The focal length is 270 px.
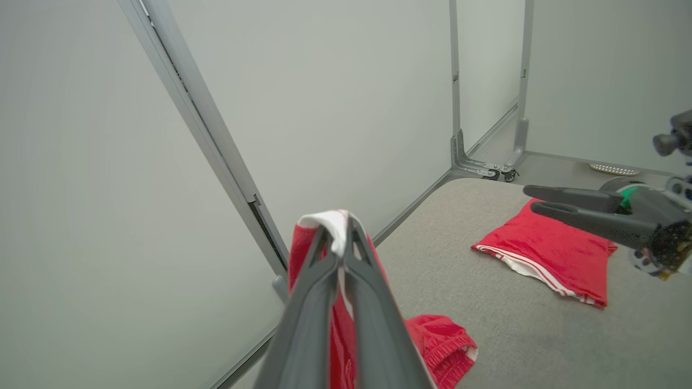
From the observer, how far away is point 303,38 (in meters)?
0.63

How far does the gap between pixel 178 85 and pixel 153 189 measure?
0.660 ft

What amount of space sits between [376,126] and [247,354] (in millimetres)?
783

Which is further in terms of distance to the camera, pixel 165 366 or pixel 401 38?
pixel 401 38

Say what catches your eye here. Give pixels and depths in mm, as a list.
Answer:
- folded red garment (546, 250): 476 mm

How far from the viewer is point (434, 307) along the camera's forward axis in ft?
1.46

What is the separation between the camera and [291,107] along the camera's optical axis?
660mm

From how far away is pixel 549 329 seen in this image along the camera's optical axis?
37.9 cm

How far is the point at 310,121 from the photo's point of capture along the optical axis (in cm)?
70.9

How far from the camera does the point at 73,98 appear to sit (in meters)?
0.38

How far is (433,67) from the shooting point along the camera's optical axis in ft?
3.35

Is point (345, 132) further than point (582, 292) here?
Yes

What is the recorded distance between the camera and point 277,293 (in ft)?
2.52

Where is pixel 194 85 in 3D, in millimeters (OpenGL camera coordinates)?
(-286, 199, -505)

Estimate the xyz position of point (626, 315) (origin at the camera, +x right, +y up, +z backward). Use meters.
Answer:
(0.420, -0.189, -0.373)

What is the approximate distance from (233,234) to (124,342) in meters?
0.29

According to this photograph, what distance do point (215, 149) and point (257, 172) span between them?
0.11 meters

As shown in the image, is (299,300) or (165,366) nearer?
(299,300)
